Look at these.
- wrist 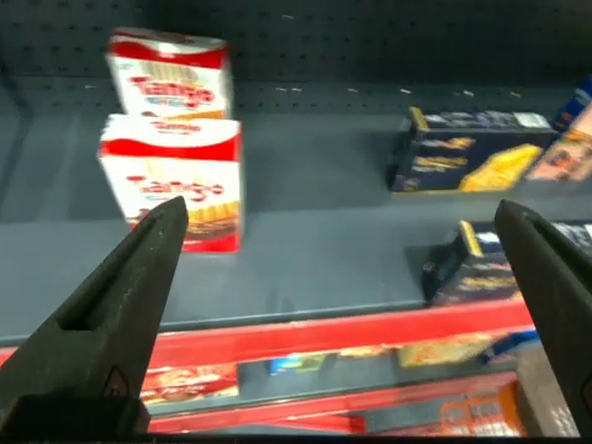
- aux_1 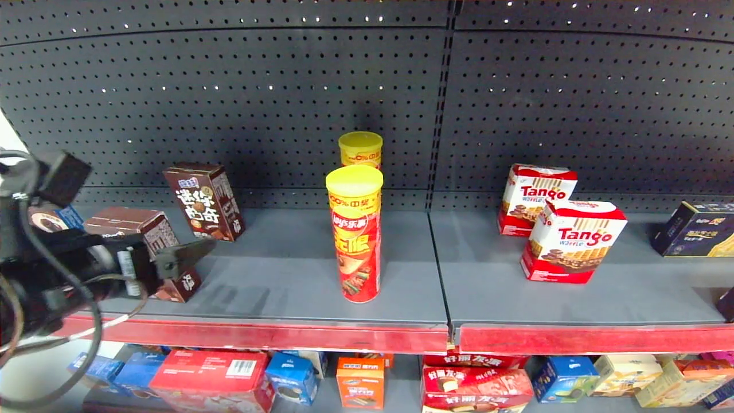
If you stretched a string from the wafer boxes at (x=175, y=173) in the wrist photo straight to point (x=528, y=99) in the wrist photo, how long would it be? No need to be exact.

The distance is about 22 inches.

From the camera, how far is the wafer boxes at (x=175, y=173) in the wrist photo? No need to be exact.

13 inches or so.

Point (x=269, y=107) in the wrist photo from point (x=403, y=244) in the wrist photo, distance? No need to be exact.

My estimate is 11 inches.

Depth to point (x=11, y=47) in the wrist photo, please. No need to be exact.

Roughly 18 inches.

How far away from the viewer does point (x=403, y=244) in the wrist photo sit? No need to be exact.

The depth is 19 inches.

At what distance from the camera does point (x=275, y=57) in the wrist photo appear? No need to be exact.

About 20 inches.

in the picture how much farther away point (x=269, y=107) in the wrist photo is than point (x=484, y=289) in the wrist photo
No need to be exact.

Close to 8 inches.

